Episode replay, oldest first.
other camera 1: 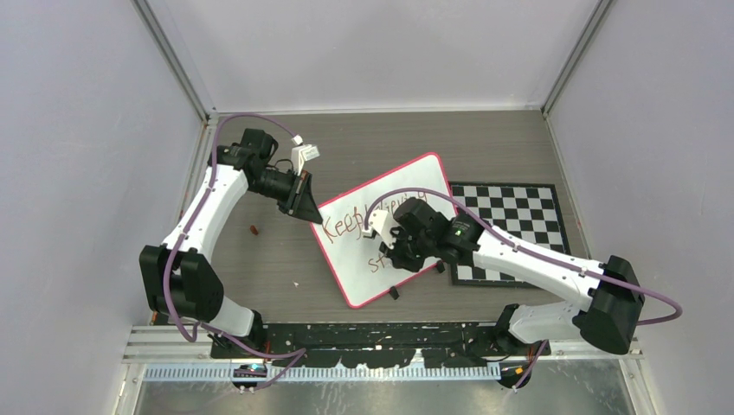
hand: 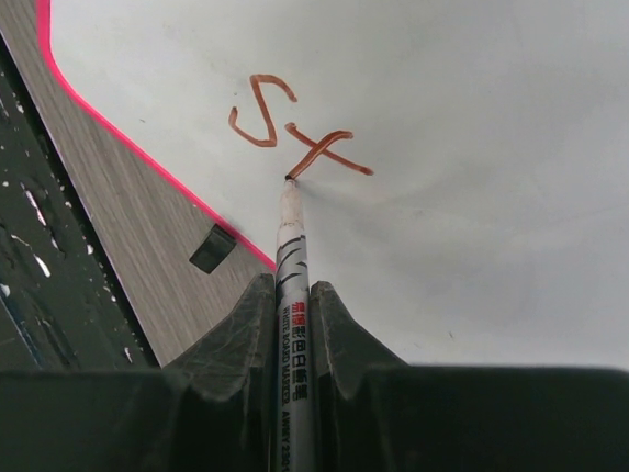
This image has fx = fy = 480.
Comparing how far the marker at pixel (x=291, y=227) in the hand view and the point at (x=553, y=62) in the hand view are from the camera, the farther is the marker at pixel (x=291, y=227) in the hand view.
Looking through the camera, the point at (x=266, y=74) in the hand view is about 15.7 centimeters away.
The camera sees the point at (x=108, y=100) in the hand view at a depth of 20.9 centimeters.
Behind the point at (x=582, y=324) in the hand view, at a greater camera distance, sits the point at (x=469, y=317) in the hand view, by 3.1 centimeters.
